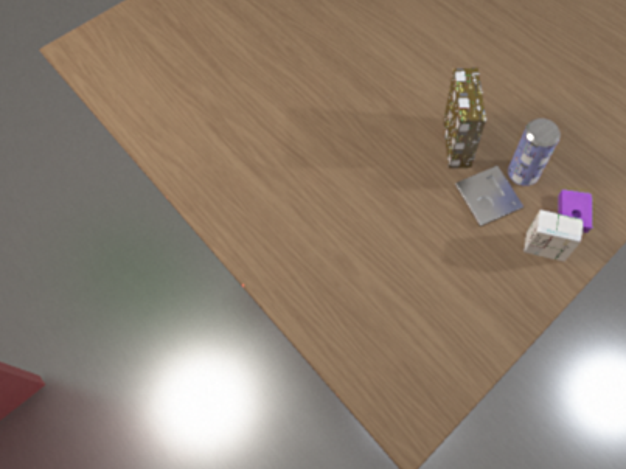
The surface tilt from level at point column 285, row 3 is 0 degrees.
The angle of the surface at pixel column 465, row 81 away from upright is 90 degrees.
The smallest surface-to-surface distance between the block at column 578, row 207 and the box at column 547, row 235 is 19 mm.
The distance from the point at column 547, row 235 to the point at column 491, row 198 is 135 mm.
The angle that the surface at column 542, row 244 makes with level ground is 90 degrees.
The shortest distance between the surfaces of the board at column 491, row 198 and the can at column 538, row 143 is 10 mm.
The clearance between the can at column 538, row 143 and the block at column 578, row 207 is 43 mm.
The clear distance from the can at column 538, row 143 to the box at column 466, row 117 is 64 mm.
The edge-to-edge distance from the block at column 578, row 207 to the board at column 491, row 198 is 59 mm.
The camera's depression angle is 66 degrees.
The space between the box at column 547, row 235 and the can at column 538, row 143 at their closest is 85 mm.
